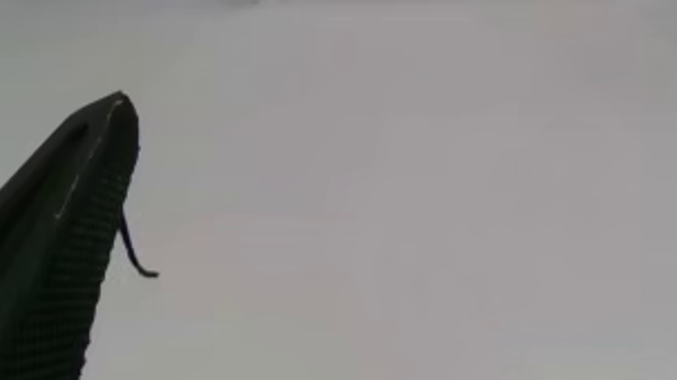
Query: How much depth separates the surface at (56, 188) from the surface at (474, 135)?
1: 142 mm
2: 259 mm
Result: 2
Query: Which is further off, the surface at (233, 121) or the surface at (620, 7)?
1: the surface at (233, 121)
2: the surface at (620, 7)
Result: 2
Query: The surface at (208, 276) is how far from the surface at (56, 188)?
1: 449 mm
2: 986 mm
3: 2161 mm
4: 205 mm
Result: 4
Query: Under 100 mm from the camera, the surface at (208, 217)?
1: No
2: Yes
Result: 1
Query: how much behind the surface at (208, 276) is the surface at (423, 144)
1: 55 mm
2: 32 mm
Result: 1
Query: Measure how far the surface at (233, 121) and the surface at (208, 217) are from each other.
1: 68 mm
2: 224 mm
3: 123 mm
4: 37 mm
Result: 1
